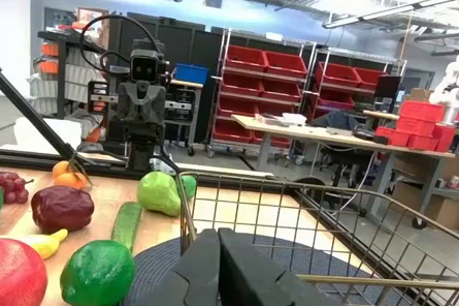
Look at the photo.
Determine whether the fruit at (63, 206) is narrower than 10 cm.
Yep

